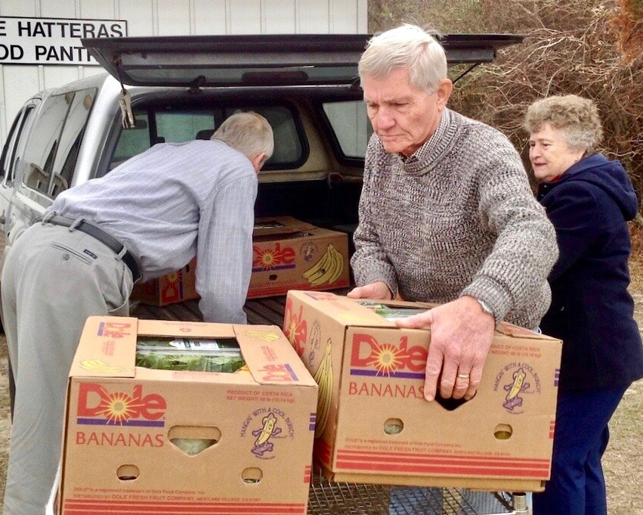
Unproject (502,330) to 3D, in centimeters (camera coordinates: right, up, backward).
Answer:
(42, -17, -197)

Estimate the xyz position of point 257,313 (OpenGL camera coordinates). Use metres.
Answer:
(-0.33, -0.29, -4.35)

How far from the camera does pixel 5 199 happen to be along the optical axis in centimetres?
541

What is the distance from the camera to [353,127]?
5450 millimetres

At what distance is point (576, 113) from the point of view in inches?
122

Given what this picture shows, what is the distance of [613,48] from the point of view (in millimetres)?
10000

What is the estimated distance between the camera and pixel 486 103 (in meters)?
11.2

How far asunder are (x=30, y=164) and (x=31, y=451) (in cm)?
241

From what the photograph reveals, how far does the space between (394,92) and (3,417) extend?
3998 millimetres

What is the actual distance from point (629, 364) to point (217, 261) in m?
1.52

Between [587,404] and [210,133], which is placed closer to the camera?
[587,404]

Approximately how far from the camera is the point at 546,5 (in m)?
11.1

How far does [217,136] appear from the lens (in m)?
3.61

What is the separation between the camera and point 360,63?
2.20 m

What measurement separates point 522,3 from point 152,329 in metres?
11.1

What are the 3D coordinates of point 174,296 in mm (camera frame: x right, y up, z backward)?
(-789, -211, -4569)

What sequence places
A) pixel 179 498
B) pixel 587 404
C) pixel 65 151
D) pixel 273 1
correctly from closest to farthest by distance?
pixel 179 498 → pixel 587 404 → pixel 65 151 → pixel 273 1

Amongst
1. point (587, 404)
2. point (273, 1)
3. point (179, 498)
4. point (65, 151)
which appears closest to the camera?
point (179, 498)

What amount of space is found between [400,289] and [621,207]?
90cm

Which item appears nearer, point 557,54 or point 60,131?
point 60,131

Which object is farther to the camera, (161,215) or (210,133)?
(210,133)

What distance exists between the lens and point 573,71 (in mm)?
10431

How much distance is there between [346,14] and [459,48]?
720cm
